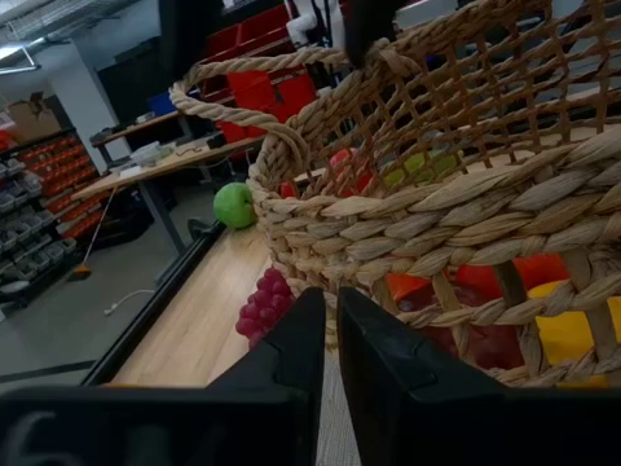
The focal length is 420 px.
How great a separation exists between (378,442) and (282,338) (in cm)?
2.5

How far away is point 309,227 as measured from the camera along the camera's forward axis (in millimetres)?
163

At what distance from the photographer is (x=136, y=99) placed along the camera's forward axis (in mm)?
4620

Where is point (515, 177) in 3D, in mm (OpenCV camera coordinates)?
(57, -15, 117)

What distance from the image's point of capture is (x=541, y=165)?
0.373 ft

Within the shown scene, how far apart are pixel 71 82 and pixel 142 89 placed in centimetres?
87.4

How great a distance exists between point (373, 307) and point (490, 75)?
0.936 feet

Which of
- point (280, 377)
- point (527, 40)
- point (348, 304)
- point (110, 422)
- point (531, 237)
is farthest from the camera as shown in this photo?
point (527, 40)

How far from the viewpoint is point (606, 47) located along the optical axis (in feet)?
0.91

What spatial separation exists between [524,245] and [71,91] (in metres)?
5.59

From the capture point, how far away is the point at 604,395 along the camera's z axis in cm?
3.5

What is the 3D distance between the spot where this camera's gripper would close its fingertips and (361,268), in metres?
0.05

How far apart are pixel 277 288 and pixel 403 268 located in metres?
0.28

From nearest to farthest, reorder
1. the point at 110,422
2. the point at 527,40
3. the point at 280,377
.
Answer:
the point at 110,422 < the point at 280,377 < the point at 527,40

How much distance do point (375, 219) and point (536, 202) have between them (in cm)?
4.9

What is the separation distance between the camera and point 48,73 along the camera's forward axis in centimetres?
464.8

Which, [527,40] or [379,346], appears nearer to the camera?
[379,346]

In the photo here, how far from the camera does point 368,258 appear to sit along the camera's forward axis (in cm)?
15.1

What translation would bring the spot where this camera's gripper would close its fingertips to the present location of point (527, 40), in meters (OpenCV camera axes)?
(0.146, -0.155, 0.188)

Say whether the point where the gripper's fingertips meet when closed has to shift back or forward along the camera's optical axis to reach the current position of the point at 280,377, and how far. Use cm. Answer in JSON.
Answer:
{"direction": "back", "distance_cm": 4.9}

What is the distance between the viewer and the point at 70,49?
463.0 centimetres

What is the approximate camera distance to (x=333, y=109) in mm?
268

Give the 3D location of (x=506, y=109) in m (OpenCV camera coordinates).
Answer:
(0.153, -0.096, 0.330)

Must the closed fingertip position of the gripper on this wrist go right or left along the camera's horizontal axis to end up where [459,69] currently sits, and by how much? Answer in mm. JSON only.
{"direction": "right", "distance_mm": 103}

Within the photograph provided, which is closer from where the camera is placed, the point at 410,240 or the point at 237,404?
the point at 237,404

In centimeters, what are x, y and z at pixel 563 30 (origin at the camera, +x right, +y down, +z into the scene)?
(17.3, -13.9, 29.0)

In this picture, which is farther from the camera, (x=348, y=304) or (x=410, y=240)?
(x=410, y=240)
